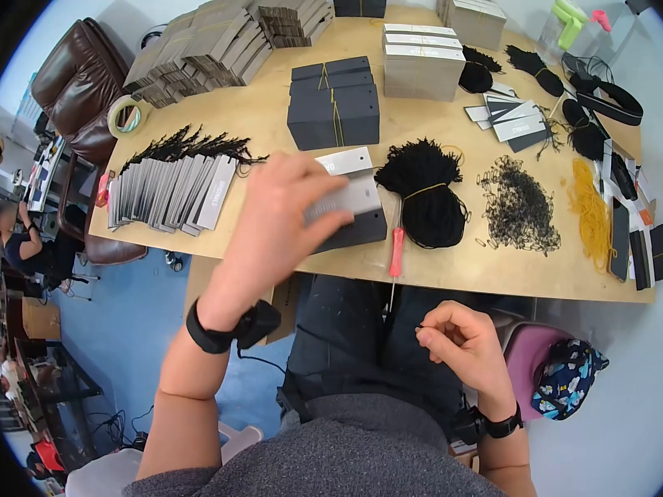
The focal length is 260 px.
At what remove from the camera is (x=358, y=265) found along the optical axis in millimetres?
333

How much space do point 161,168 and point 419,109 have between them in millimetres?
486

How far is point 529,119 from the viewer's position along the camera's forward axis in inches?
12.40

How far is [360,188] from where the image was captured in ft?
0.81

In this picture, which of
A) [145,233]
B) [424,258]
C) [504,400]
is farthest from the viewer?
[145,233]

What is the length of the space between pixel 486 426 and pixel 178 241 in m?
0.56

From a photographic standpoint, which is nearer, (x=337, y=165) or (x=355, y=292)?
(x=337, y=165)

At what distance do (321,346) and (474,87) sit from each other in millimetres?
589

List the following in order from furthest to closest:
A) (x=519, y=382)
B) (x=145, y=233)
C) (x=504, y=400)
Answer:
(x=519, y=382)
(x=145, y=233)
(x=504, y=400)

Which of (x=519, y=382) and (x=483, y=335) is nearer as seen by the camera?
(x=483, y=335)

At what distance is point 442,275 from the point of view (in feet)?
1.03

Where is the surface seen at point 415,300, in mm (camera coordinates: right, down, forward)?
(182, 112, 524)

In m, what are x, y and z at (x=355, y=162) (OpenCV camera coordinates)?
(0.027, -0.100, 0.282)

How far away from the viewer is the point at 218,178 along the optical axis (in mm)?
379

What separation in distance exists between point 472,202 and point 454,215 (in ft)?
0.20

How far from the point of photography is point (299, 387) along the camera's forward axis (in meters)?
0.41

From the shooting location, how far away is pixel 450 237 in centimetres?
29.9

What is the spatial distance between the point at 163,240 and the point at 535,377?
91.6cm

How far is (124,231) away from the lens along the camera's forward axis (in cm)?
41.6

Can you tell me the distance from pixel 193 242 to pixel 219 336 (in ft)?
0.77

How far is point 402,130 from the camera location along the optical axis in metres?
0.37

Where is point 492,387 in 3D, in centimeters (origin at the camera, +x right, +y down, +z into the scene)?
(16.7, 14.7, 19.9)
